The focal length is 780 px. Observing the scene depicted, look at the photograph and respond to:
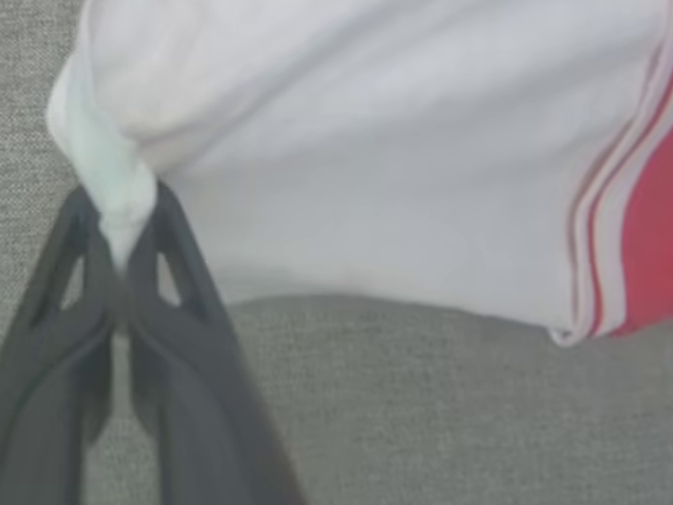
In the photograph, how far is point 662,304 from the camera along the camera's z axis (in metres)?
0.196

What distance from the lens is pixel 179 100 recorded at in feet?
0.397

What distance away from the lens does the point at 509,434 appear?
0.201m

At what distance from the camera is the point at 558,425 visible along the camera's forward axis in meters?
0.205

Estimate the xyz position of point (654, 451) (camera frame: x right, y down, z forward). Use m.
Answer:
(0.074, 0.046, 0.212)

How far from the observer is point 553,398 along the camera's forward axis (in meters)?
0.205

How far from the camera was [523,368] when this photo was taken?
0.203 m

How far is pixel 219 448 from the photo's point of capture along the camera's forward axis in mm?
68

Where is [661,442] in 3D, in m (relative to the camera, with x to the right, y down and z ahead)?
(0.075, 0.044, 0.212)

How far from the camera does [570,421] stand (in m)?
0.206

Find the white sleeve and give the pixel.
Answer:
(377, 81)
